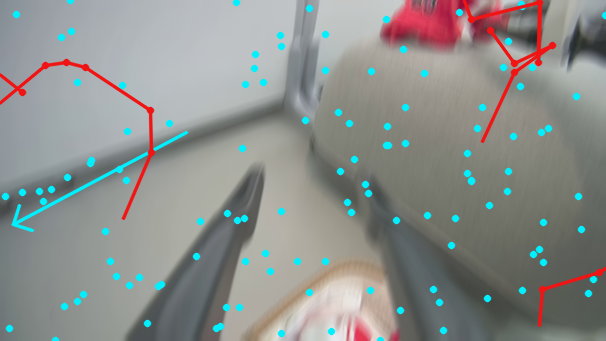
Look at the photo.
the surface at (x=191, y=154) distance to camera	49.3 cm.
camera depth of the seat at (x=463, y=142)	30.8 cm.
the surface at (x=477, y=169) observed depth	30.4 cm.
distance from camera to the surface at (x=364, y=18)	70.2 cm.
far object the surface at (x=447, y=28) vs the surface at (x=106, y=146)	The surface at (x=106, y=146).
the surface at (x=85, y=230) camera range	32.3 cm.
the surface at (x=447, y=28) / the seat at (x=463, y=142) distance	17.9 cm.
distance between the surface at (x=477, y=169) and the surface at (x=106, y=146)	63.0 cm.
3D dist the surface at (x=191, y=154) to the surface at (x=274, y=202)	21.2 cm.
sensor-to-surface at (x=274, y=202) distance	45.0 cm.
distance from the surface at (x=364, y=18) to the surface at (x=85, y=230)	84.7 cm.
